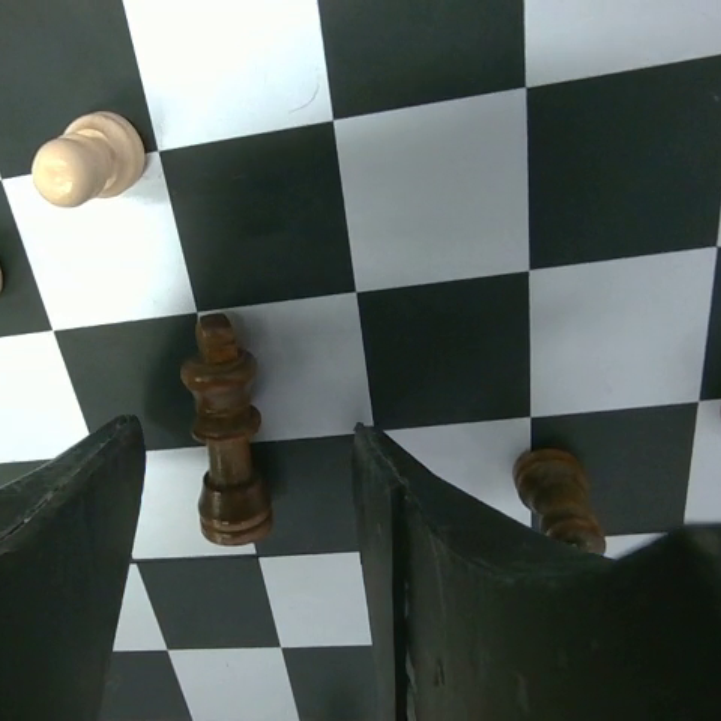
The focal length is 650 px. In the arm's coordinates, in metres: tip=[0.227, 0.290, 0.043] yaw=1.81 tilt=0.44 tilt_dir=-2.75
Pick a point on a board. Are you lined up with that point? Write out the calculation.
Board: at (436, 196)
Where the gripper would land: (244, 434)
Offset right in the picture ≈ 0.039 m
Offset up in the picture ≈ 0.054 m
Picture right, in the arm's axes = (cos(yaw), sin(yaw)) = (cos(1.81), sin(1.81)) = (-0.237, 0.972)
Picture up, in the arm's axes = (-sin(yaw), cos(yaw)) = (-0.972, -0.237)
Move = offset right × picture right + offset up × picture up = 0.039 × (-0.237, 0.972) + 0.054 × (-0.972, -0.237) = (-0.062, 0.025) m
Target = tip + move = (0.227, 0.290) + (-0.062, 0.025) = (0.165, 0.315) m
Distance to move = √((-0.062)² + 0.025²) = 0.067 m
Lined up (within 0.02 m)? 0.067 ≥ 0.02, so no
